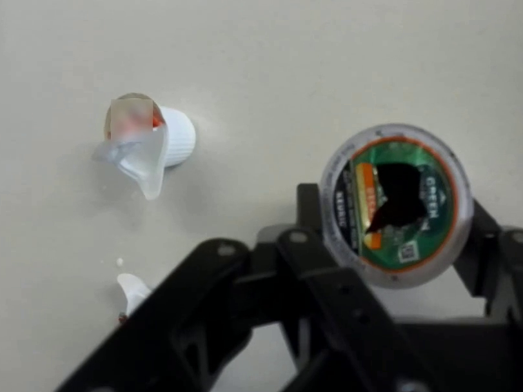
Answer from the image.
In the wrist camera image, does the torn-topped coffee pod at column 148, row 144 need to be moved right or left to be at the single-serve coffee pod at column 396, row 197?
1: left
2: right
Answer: 2
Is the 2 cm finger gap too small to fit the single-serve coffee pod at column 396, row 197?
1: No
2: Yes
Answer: 2
